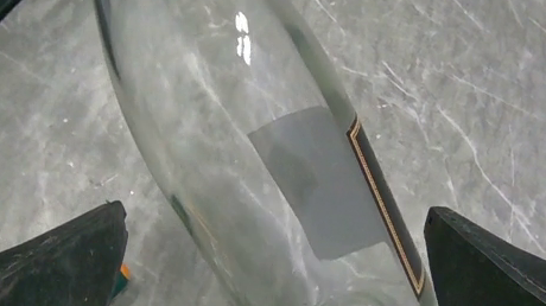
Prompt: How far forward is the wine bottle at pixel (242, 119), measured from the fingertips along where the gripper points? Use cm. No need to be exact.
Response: 4 cm or so.

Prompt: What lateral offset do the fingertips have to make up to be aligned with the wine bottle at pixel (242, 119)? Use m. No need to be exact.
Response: 0.01 m to the left.

